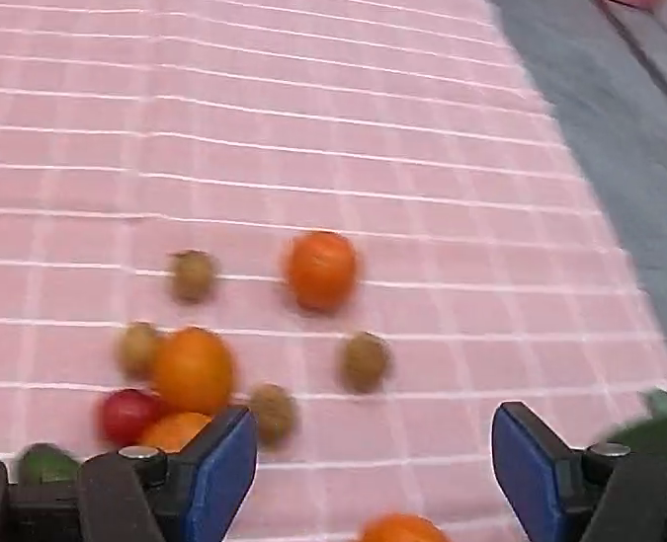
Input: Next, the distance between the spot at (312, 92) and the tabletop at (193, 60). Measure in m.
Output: Around 0.09 meters.
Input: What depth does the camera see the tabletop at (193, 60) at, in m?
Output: It's roughly 0.53 meters from the lens.
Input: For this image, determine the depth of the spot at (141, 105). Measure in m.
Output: Approximately 0.49 meters.
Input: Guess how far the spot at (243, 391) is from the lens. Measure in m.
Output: 0.36 meters from the camera.
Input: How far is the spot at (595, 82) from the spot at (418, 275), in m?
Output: Roughly 1.32 meters.
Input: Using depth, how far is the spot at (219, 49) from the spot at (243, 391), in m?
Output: It comes to 0.30 meters.
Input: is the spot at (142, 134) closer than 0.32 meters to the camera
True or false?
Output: false
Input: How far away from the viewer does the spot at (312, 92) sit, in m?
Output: Approximately 0.55 meters.
